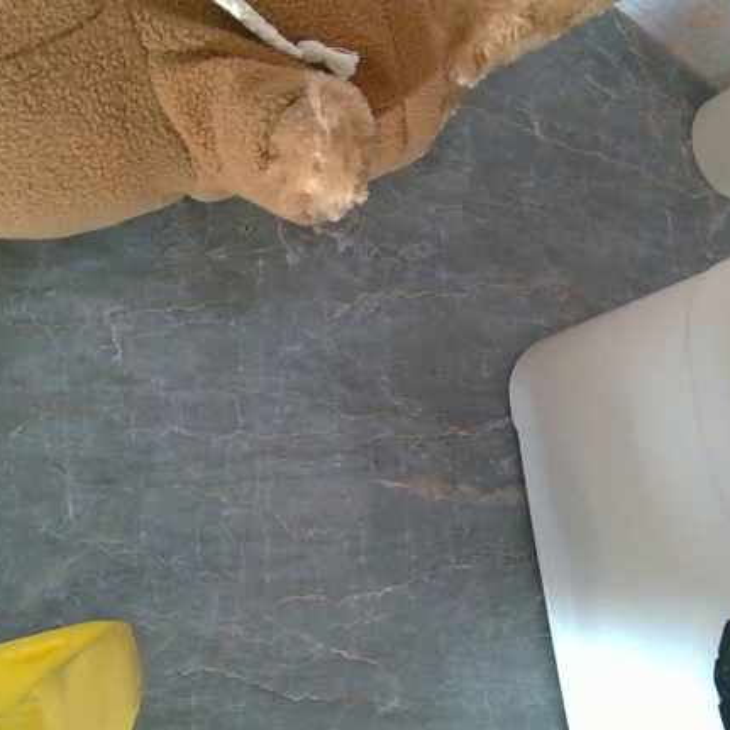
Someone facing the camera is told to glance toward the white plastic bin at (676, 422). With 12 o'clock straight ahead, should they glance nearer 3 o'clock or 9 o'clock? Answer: 9 o'clock
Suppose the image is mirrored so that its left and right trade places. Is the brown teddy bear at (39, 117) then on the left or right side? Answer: right
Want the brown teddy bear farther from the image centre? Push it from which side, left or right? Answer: right
